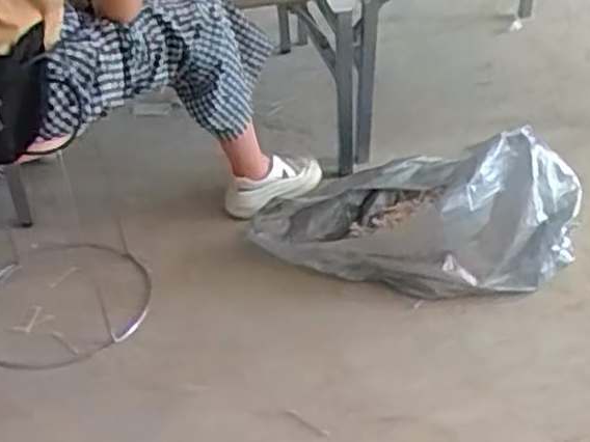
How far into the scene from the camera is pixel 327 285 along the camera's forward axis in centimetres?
144.3

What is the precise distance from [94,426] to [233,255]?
0.486m

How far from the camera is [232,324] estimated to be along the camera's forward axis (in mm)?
1357

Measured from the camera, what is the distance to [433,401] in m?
1.225

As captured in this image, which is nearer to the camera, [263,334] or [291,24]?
[263,334]

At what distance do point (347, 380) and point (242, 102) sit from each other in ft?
1.896

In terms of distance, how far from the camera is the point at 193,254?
5.125 ft

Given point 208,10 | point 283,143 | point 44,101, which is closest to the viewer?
point 44,101

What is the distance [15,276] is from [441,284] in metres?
0.826

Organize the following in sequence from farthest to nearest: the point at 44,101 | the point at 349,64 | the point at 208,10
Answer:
the point at 349,64, the point at 208,10, the point at 44,101

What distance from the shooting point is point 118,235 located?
1605 mm

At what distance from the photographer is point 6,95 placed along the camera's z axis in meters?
0.996

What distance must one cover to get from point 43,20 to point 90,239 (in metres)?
0.688

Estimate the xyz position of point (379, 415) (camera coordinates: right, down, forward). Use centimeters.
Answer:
(13.2, 30.4, 120.1)

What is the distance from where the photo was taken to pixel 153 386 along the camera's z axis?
125.1 centimetres

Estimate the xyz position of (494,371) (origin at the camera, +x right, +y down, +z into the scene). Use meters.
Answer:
(0.327, 0.248, 1.272)

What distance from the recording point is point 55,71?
40.41 inches

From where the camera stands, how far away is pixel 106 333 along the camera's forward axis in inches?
54.38

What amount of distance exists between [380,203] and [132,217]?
54.1cm

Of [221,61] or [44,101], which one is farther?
[221,61]

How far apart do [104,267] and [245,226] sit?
12.03 inches

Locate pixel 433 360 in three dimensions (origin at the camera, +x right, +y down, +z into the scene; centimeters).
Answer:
(23.1, 23.4, 129.1)
